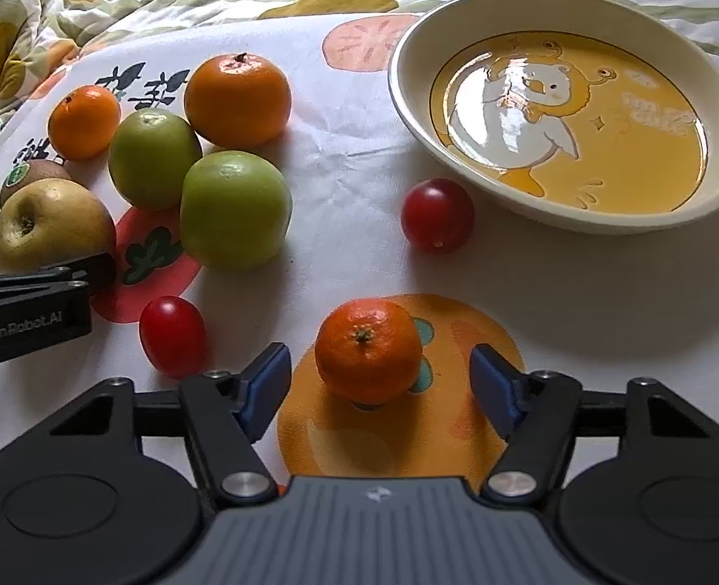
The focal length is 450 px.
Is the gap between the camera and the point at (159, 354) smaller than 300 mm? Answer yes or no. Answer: yes
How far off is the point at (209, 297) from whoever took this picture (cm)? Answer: roughly 20.6 cm
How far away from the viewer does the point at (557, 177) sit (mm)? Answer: roughly 196 mm
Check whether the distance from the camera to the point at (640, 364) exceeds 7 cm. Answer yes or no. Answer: yes
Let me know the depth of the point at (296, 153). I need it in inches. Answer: roughly 9.4 in
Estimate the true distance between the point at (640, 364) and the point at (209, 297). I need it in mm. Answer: roughly 191 mm
